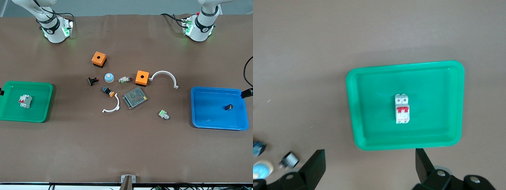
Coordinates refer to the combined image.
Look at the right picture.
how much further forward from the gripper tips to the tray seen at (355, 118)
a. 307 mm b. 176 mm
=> a. 307 mm
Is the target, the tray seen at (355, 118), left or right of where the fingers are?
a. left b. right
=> a. left
